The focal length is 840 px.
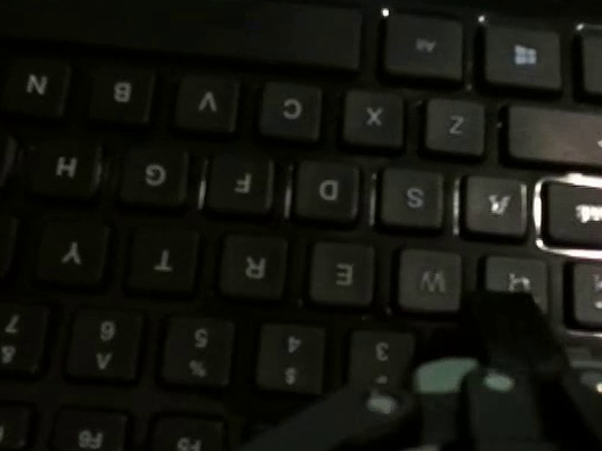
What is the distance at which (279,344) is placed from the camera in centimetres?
17.3

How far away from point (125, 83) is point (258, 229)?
0.150 feet

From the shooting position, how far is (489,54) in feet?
0.651

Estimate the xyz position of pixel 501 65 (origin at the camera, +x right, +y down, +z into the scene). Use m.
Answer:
(0.047, -0.038, 0.197)

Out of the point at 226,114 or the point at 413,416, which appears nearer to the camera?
the point at 413,416

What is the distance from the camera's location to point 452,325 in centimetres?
17.6

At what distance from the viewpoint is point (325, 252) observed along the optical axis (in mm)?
180

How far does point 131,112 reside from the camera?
19.0 cm

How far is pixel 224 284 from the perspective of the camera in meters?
0.177

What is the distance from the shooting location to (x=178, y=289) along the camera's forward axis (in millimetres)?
176

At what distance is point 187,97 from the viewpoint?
0.630ft

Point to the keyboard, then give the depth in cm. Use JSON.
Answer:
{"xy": [118, 166], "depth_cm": 18.8}

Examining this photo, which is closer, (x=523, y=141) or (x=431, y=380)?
(x=431, y=380)

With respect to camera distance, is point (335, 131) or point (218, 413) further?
point (335, 131)

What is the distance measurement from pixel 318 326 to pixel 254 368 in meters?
0.016

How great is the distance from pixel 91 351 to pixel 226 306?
0.094ft

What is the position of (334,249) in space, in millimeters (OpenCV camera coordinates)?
(7, 5, 180)

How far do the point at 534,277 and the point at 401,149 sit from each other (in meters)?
0.041
